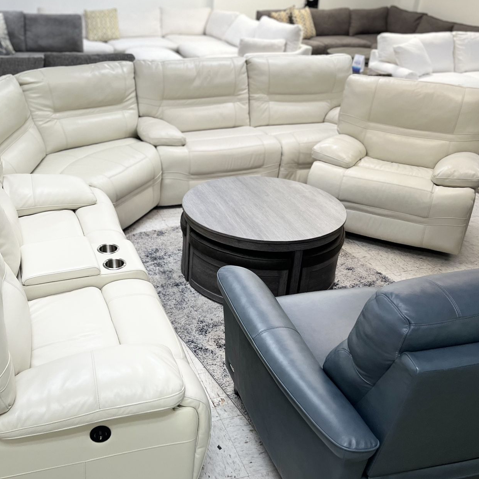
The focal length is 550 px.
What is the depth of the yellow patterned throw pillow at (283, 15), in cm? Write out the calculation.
Edge pixels: (268, 15), (291, 15)
Actual size ~ 31.0 cm
Size in the image = 291 - 268 = 23 px
Distance from the camera = focal length * actual size / size in the image = 550 * 31.0 / 23 = 741.3 cm
